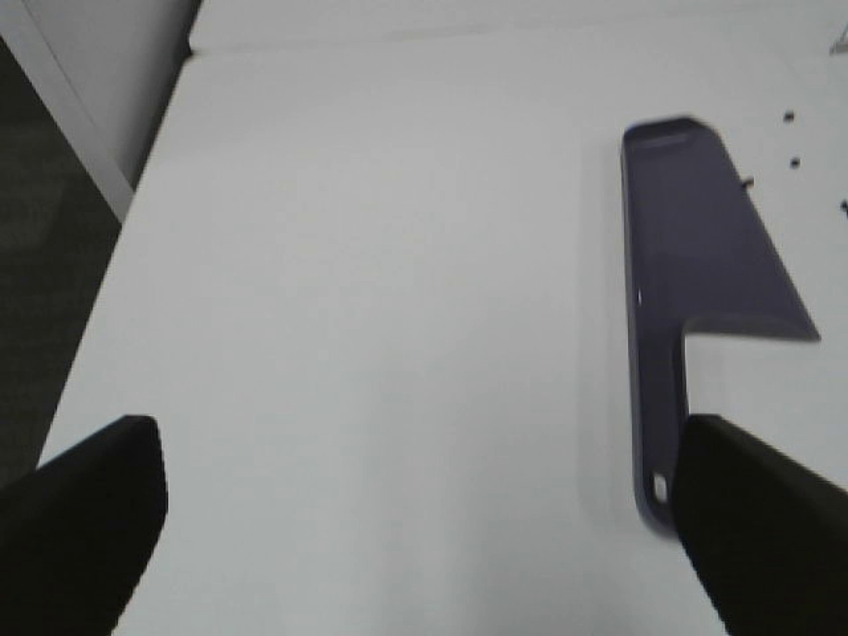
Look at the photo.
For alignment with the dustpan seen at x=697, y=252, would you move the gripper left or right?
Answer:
Right, no doubt.
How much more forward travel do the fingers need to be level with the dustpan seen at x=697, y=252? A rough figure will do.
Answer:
That'd be 34 cm.
